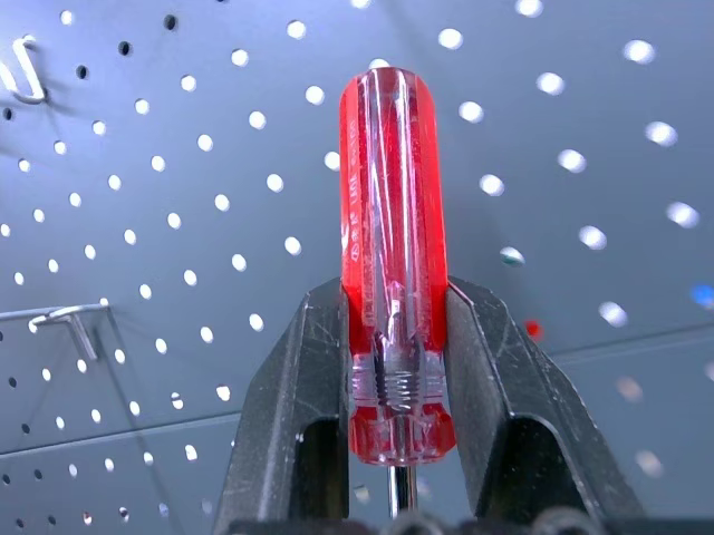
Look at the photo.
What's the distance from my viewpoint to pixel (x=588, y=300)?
Close to 14.8 cm.

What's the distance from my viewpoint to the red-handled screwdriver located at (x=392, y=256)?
Close to 9.1 cm.

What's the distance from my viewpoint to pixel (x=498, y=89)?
Close to 14.8 cm.

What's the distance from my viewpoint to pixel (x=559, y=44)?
Close to 14.2 cm.

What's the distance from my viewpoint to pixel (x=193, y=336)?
Close to 19.3 cm.

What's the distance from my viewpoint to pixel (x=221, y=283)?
Close to 18.5 cm.

